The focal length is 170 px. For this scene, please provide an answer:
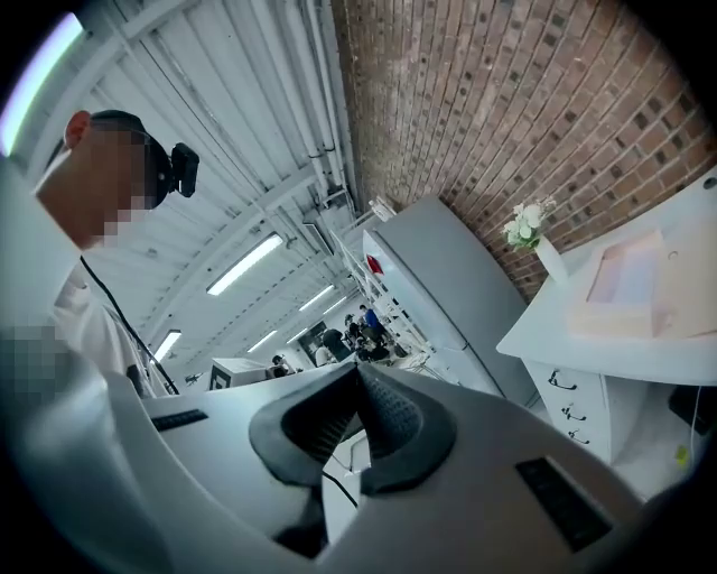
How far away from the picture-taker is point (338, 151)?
141.3 centimetres

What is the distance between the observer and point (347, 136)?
1412mm

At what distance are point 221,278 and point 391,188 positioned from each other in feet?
7.246

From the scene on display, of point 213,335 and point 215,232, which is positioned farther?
point 213,335

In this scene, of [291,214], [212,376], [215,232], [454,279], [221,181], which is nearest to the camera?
[212,376]

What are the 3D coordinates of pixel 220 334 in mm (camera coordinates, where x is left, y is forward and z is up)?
(3439, 3433, -1280)

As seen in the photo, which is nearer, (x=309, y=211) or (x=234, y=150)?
(x=234, y=150)

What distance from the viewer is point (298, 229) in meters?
2.645

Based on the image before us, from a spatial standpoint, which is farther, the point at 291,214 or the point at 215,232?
the point at 291,214

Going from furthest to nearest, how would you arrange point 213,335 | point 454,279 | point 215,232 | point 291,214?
1. point 213,335
2. point 291,214
3. point 215,232
4. point 454,279

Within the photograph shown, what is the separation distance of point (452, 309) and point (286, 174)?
2149mm

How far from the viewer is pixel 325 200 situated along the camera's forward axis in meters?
1.985

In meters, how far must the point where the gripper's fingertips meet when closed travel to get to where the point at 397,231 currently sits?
0.935

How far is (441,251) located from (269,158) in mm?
1872

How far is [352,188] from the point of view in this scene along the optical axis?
2.262 metres

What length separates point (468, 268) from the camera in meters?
0.883

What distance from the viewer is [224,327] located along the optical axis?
342.4cm

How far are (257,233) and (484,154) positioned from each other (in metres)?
2.567

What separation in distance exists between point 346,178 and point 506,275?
2.198 m

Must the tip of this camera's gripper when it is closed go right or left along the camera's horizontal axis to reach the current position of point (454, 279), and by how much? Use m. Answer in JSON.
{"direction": "right", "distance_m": 0.526}

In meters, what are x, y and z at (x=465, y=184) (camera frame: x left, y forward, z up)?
(-0.610, 0.817, 0.568)

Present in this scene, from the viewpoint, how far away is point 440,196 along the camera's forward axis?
1.055 metres

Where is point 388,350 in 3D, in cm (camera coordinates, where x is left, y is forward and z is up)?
(-58.5, 337.5, -139.8)

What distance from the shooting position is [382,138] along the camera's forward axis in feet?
3.562

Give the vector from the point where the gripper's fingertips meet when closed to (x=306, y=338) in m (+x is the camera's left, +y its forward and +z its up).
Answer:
(1.279, 3.805, -1.278)

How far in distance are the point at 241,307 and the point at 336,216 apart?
291.8cm

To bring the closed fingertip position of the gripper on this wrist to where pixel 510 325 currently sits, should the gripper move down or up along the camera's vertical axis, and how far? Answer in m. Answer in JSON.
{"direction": "down", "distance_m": 0.199}
